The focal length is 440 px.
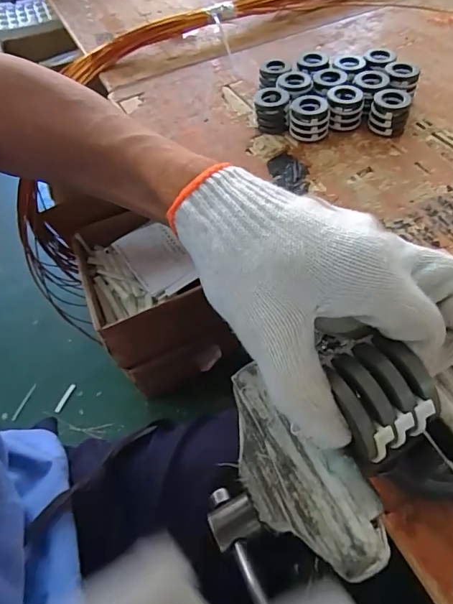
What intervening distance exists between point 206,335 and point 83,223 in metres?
0.42

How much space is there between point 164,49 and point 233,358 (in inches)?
30.44

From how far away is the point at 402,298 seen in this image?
0.19 meters

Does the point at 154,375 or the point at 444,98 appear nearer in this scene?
the point at 444,98

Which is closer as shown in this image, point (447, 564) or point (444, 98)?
point (447, 564)

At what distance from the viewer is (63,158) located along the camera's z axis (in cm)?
27.0

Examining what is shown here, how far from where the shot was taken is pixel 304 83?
567 mm

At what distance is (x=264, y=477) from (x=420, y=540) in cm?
15.1

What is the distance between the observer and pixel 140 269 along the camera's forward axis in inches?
44.09

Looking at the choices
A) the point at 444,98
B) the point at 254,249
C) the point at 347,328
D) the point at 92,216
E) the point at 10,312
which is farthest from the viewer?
the point at 10,312

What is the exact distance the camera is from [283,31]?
30.54 inches

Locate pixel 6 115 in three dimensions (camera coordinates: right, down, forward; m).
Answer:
(-0.144, -0.123, 0.277)

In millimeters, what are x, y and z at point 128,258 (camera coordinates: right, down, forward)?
(-255, -117, 1135)

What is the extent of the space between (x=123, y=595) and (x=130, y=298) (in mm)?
917

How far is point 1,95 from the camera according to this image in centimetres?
27.5

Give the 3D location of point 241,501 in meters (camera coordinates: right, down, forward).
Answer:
(0.009, 0.112, 0.264)

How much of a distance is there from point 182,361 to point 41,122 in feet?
2.98

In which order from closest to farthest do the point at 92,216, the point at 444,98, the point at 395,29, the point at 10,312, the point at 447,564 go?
the point at 447,564, the point at 444,98, the point at 395,29, the point at 92,216, the point at 10,312

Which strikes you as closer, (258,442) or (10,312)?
(258,442)

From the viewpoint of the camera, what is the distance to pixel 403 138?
550 mm

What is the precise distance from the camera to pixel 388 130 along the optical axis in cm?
54.3

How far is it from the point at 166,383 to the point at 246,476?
95.0cm

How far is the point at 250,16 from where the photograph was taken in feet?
2.56
